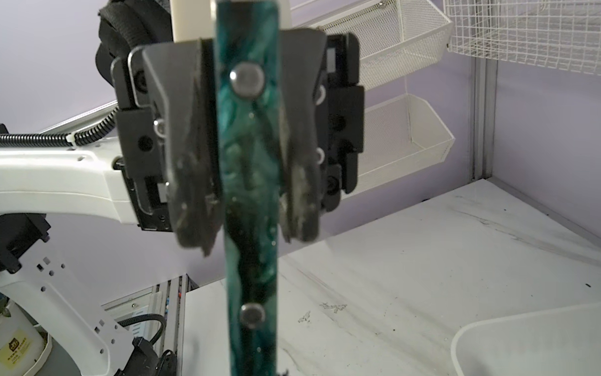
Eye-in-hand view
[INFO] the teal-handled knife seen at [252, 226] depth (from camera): 6.8 centimeters
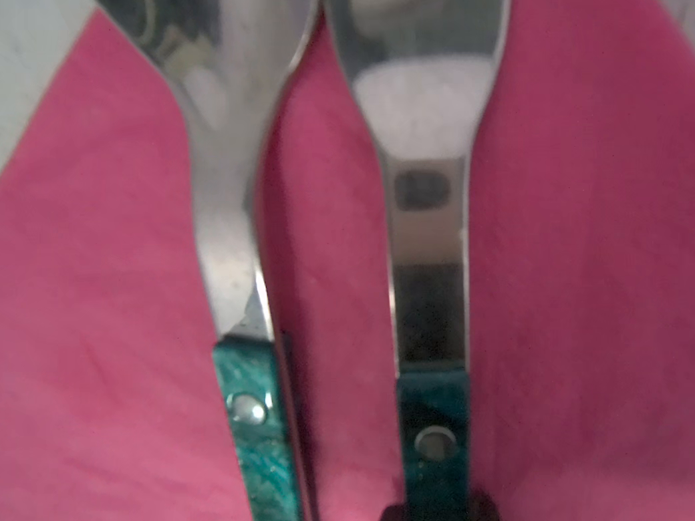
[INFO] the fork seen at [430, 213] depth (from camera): 6.4 centimeters
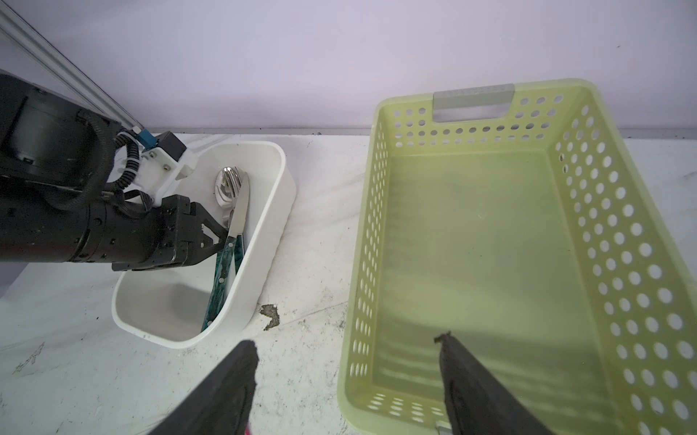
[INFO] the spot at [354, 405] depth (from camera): 16.0 centimeters
